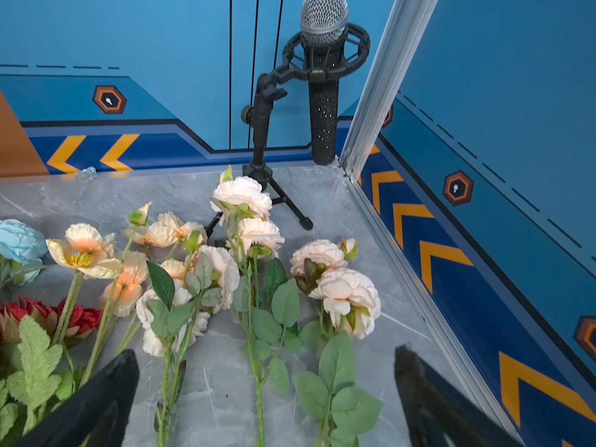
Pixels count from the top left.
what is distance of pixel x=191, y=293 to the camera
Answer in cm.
~28.3 centimeters.
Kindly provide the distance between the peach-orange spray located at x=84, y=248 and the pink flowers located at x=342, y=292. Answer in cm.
~28.1 centimeters.
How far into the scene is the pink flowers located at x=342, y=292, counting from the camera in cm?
~29.5 centimeters.
